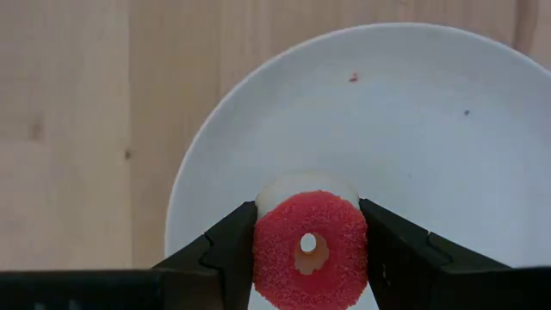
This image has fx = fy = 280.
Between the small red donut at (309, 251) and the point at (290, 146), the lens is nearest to the small red donut at (309, 251).
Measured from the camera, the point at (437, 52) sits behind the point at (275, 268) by 3.1 centimeters.
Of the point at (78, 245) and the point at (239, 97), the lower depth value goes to the point at (239, 97).
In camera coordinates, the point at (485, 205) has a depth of 13.0 centimeters.
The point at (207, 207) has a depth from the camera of 13.2 centimeters.
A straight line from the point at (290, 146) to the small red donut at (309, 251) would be 5.5 centimeters long.
